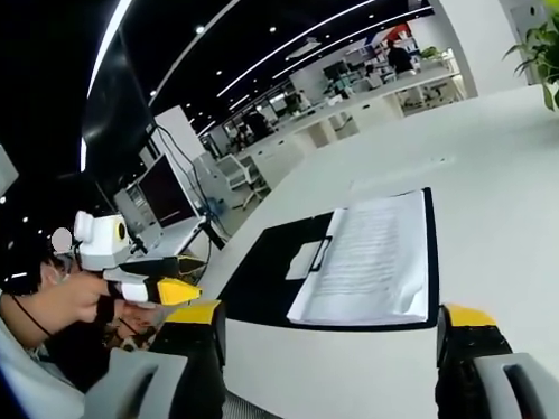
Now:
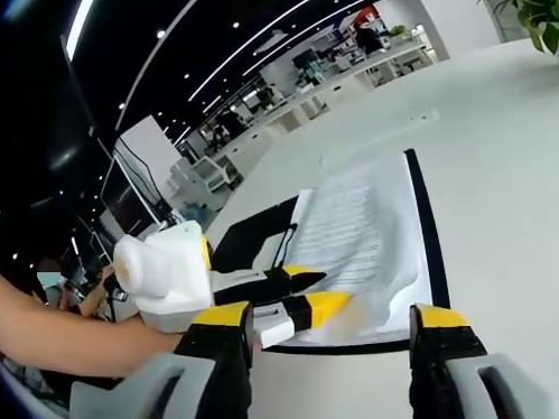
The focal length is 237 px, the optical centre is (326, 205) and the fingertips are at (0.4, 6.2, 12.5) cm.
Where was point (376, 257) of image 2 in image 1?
[393, 267]
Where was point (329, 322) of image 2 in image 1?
[356, 309]
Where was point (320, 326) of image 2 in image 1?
[348, 312]
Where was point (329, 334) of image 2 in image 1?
[355, 317]
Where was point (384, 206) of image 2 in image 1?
[403, 232]
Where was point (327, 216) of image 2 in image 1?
[357, 234]
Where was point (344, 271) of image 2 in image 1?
[368, 276]
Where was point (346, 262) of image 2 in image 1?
[371, 269]
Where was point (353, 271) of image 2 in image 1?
[376, 276]
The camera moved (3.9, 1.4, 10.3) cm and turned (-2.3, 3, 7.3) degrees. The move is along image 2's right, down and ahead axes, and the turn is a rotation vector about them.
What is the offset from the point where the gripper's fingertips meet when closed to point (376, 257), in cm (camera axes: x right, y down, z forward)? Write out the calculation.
Match in image 1: (393, 267)
Lens distortion: too large to triangulate
Depth: about 23.9 cm
Right of the camera: about 5.2 cm
Down from the camera: about 5.4 cm
Offset = (right, down, depth) - fingertips = (5.2, 5.4, 23.9) - (0.4, 6.2, 12.5) = (4.8, -0.8, 11.4) cm
If I closed now, would that point be between the fingertips? no
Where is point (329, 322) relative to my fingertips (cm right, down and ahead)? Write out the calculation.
Match in image 1: (356, 309)
Lens distortion: small
Without the rotation = (356, 309) rotated by (2.3, -3, -7.3) degrees = (355, 293)
Shift in y = 293 - 322 = -29 px
Pixels from centre = 293 - 205 = 88 px
Depth = (focal length * move down - pixels from centre * move ahead) / shift = (237 * 1.4 - 88 * 10.3) / (-29) = (331.8 - 906.4) / (-29) = -574.6 / (-29) = 19.8 cm
Right of the camera: about 0.3 cm
Down from the camera: about 10.7 cm
Offset = (right, down, depth) - fingertips = (0.3, 10.7, 19.8) - (0.4, 6.2, 12.5) = (-0.1, 4.5, 7.3) cm
If I closed now, would that point be between the fingertips? no
